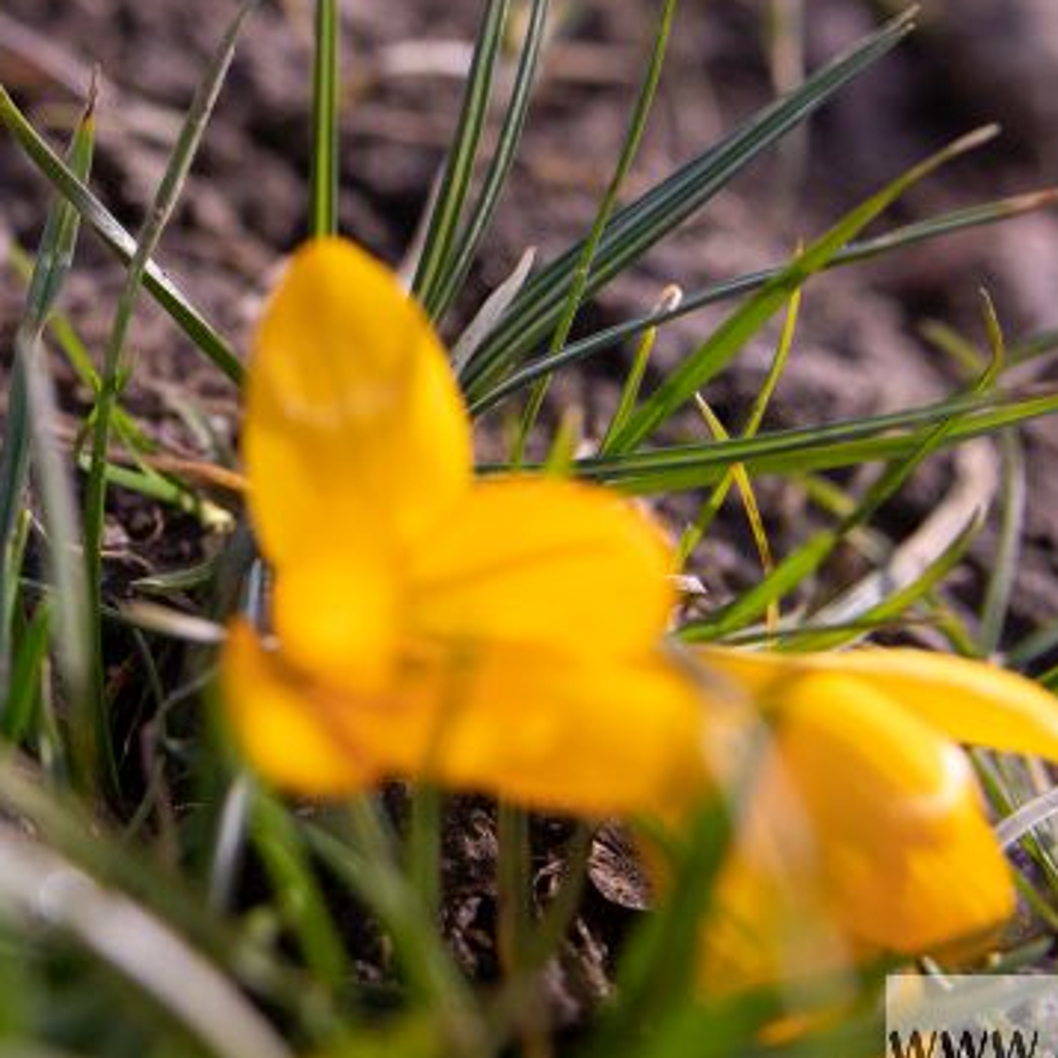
Input: Say how far the thin green grass blade located at <16, 460> is from the green leaf located at <665, 208>.
A) 67 mm
B) 24 mm
C) 40 mm
D) 112 mm
Output: A
Input: open gripper how much for the open crocus bloom located at <437, 579>?
A) 25 mm
B) 14 mm
C) 77 mm
D) 44 mm
Output: D
Input: how wide the green leaf located at <665, 208> is? A rough figure will do.
Output: 4 mm
